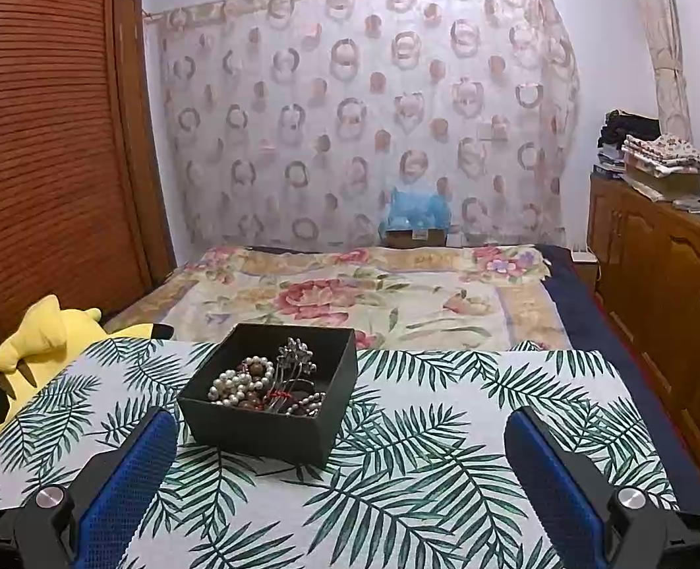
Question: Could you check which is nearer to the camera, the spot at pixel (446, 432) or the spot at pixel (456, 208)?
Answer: the spot at pixel (446, 432)

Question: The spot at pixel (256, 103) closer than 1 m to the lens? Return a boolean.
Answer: false

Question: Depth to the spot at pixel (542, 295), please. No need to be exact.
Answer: 1.1 m

